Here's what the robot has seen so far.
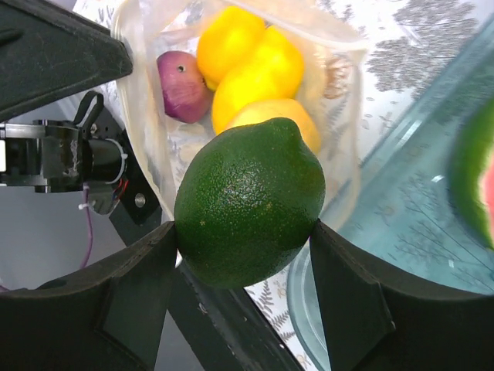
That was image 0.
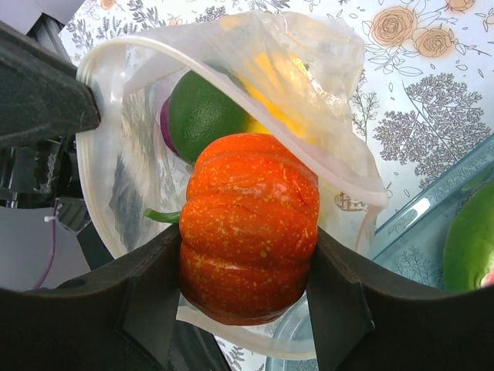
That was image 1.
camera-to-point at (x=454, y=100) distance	26cm
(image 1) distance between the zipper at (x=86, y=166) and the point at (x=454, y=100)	29cm
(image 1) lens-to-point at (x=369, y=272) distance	8cm
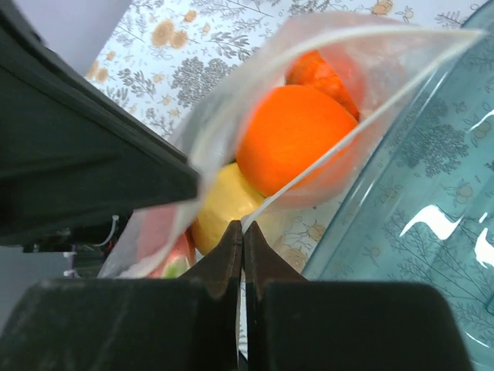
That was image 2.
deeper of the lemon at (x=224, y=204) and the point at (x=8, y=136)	the lemon at (x=224, y=204)
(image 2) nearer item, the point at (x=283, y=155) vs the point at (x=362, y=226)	the point at (x=283, y=155)
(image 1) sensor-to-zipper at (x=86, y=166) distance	11cm
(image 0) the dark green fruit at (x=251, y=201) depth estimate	12cm
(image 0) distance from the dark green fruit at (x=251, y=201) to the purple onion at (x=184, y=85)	23cm
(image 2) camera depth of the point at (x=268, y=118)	18cm
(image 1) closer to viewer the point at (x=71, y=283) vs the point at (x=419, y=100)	the point at (x=71, y=283)
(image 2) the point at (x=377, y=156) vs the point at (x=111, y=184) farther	the point at (x=377, y=156)
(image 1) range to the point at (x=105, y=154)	11cm
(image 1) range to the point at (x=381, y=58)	29cm
